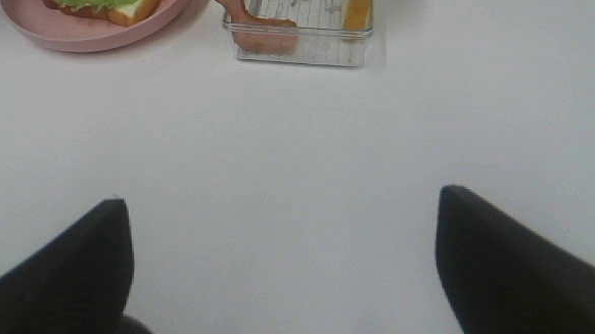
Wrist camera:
Q1. sideways move needed to align with the plate at <83, 32> (cm)? Use signs: + is right.
A1. -18.2

Q2. How far away from the viewer does the plate at <83, 32> sit (cm)?
A2. 50.7

